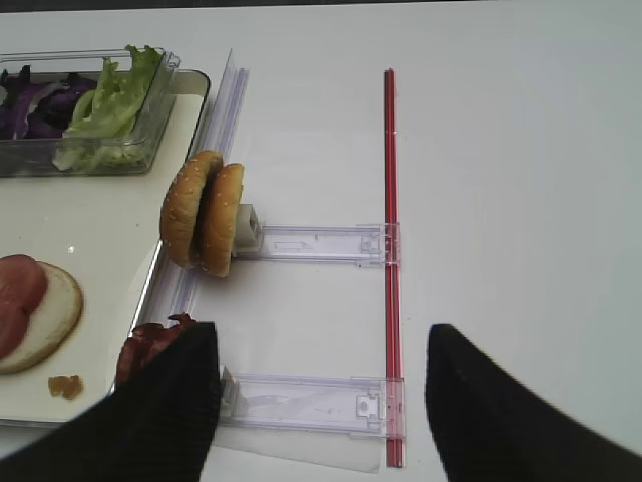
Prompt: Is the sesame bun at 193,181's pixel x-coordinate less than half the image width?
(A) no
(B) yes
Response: (B)

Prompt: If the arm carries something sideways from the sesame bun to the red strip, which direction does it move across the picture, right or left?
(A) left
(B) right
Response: (B)

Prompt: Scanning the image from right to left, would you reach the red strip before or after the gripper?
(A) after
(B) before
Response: (B)

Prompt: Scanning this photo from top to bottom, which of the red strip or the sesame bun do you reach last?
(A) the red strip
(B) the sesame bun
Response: (A)

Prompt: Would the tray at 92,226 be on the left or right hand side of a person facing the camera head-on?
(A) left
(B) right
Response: (B)

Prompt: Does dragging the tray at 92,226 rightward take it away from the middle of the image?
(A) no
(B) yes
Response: (A)

